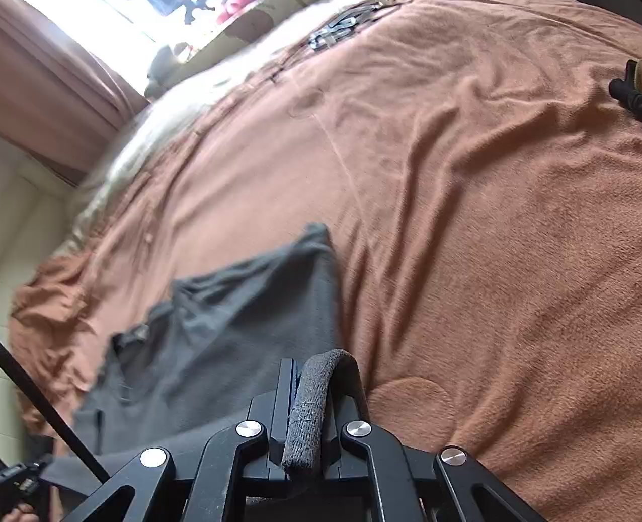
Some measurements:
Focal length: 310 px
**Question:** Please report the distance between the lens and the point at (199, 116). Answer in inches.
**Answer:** 29.1

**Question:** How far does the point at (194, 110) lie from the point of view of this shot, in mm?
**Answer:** 805

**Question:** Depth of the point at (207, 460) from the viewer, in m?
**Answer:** 0.064

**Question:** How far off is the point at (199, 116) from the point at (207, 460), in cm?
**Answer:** 85.0

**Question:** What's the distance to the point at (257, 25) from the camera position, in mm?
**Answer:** 1166

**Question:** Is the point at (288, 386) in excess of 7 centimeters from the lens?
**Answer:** yes

